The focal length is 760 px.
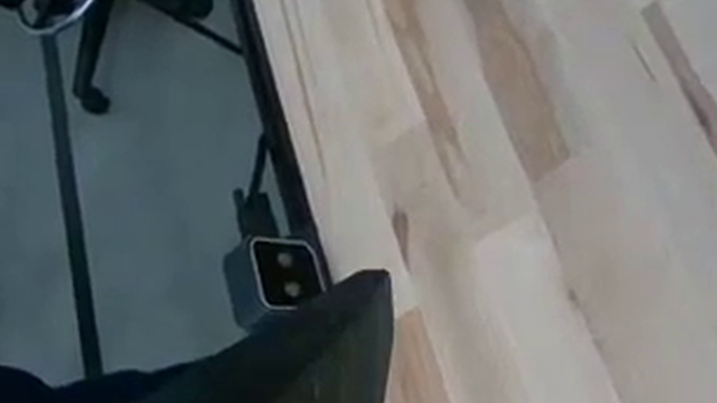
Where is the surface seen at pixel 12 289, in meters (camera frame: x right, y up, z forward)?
(-0.888, -0.230, 2.261)

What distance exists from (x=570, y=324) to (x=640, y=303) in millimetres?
37

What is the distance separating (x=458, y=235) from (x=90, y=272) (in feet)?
5.777

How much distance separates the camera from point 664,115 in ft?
1.088

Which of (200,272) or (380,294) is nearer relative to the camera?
(380,294)

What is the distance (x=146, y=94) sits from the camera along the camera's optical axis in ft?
6.544

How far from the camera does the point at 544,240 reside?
36.6 cm

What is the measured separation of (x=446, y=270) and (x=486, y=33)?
13.1cm

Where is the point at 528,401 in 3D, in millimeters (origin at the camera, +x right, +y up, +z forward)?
(82, -97, 359)

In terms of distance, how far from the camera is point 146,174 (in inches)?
76.17

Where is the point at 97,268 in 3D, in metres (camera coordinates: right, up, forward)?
(-0.606, -0.158, 2.008)

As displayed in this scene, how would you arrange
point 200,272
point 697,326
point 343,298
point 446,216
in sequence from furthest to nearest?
point 200,272, point 446,216, point 697,326, point 343,298

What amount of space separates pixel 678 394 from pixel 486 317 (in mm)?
106

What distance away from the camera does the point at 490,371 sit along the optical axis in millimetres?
376

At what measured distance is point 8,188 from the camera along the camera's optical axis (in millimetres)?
2375

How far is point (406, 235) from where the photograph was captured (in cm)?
42.6

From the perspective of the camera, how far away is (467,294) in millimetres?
393

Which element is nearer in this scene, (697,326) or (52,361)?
(697,326)

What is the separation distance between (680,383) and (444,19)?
0.779 ft

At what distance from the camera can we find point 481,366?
1.248 ft

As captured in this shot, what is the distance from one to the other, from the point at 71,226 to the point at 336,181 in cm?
179.4

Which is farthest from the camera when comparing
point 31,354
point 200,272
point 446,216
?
point 31,354

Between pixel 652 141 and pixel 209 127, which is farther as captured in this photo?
pixel 209 127
